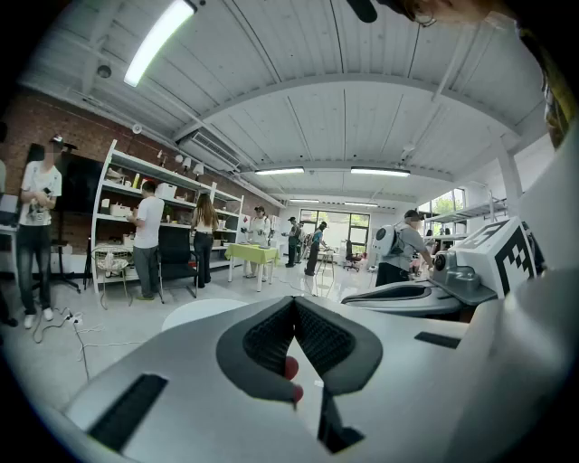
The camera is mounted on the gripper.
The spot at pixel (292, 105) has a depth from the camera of 1.56 meters.
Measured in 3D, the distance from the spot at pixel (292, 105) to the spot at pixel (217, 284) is 3.28 meters.
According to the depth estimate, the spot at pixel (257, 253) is 2.35 meters from the camera.
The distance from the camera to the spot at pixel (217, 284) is 2.35 meters.
